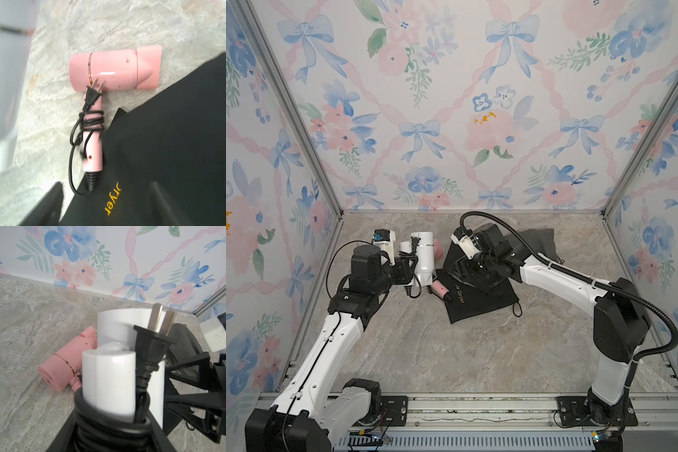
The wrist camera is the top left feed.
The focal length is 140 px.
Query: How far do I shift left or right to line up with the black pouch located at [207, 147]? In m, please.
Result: right: 0.144
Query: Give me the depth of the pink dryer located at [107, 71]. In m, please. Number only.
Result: 0.206
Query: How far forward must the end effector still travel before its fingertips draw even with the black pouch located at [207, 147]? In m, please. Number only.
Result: 0.096
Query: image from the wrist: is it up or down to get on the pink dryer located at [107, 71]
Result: up
